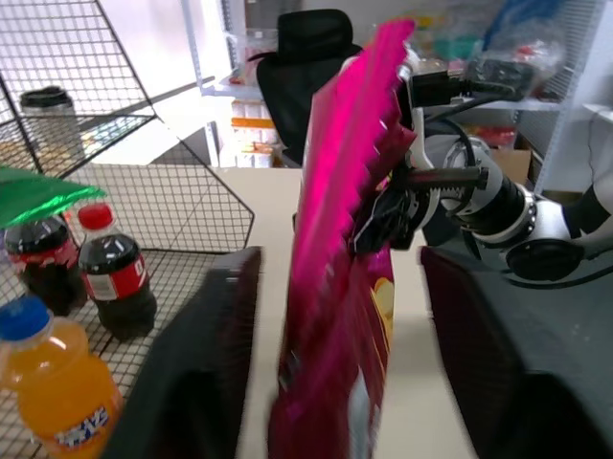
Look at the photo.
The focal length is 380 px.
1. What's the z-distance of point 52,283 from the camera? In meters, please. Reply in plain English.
Point 52,283 appears at a camera distance of 0.403 m.
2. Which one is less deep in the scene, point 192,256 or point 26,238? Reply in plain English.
In the comparison between point 192,256 and point 26,238, the closer to the camera is point 26,238.
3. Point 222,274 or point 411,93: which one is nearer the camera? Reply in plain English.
Between point 222,274 and point 411,93, the one closer to the camera is point 222,274.
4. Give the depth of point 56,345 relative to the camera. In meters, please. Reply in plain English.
Along the camera's viewing axis, point 56,345 is 0.257 m out.
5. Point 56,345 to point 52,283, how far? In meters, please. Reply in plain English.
Point 56,345 and point 52,283 sit about 0.178 m from each other.
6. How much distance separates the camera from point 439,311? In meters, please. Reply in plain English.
Point 439,311 is at a depth of 0.088 m.
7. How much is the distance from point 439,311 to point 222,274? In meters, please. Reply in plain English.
As the crow flies, point 439,311 to point 222,274 is 0.050 m.
